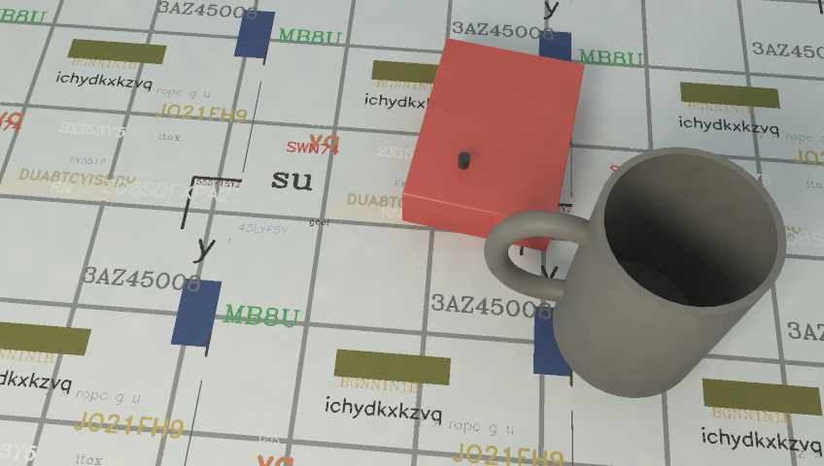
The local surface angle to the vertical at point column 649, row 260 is 0 deg.
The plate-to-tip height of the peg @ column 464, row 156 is 0.7 cm.
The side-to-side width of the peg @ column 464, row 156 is 0.5 cm.
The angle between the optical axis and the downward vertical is 27 deg.
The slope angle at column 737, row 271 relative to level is 90 deg.
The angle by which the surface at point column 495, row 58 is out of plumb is 90 deg.
